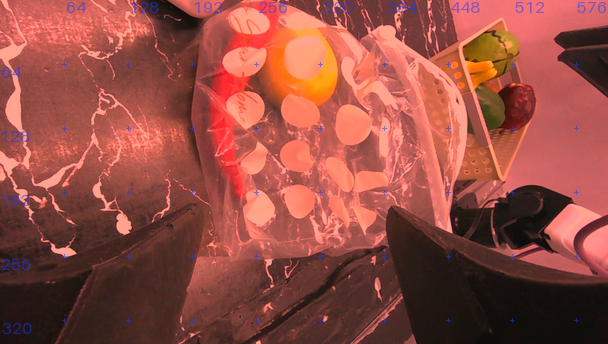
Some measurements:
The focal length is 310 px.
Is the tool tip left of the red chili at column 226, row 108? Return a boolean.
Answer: false
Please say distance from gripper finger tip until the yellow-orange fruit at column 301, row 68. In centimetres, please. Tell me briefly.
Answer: Looks like 10.7cm.
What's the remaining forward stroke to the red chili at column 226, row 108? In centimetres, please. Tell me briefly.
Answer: Around 8.9cm to go.
